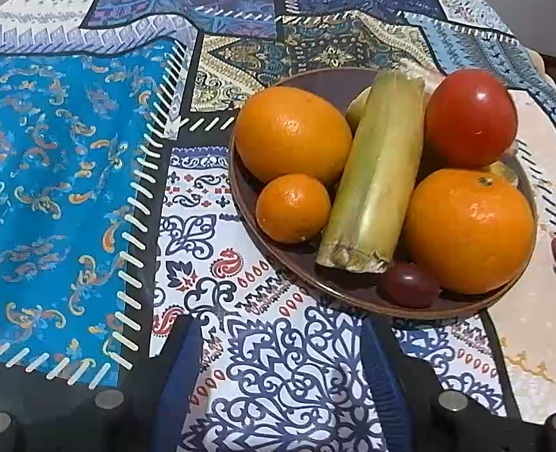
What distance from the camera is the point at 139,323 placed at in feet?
0.553

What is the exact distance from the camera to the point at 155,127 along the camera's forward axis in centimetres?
23.5

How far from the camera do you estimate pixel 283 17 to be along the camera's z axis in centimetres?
36.6

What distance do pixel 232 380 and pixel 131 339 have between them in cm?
4.9

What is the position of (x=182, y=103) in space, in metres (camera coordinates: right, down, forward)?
(-0.066, -0.084, 0.259)

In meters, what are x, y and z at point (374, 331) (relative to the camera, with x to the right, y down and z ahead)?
(0.028, 0.031, 0.110)

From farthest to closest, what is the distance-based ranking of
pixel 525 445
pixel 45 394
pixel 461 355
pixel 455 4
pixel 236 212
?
pixel 455 4 > pixel 236 212 > pixel 461 355 > pixel 45 394 > pixel 525 445

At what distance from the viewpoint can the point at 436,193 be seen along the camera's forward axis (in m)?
0.170

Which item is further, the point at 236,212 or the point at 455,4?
the point at 455,4

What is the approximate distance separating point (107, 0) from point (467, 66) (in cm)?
38.5

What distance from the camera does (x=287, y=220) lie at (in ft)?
0.566

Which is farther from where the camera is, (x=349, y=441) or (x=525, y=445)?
(x=349, y=441)

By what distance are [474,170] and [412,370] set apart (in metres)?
0.124

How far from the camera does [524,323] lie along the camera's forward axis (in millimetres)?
183

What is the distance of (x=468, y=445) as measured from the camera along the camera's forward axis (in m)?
0.061

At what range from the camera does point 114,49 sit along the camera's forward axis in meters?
0.294

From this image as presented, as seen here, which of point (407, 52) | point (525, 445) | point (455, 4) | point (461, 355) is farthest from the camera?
point (455, 4)

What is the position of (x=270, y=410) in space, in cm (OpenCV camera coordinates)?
(-0.3, 7.6, 15.1)

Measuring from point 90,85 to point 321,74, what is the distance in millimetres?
172

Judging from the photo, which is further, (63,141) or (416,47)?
(416,47)

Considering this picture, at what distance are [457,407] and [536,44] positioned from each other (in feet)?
7.369

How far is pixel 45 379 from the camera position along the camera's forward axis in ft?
0.466

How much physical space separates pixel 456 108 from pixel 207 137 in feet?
0.486
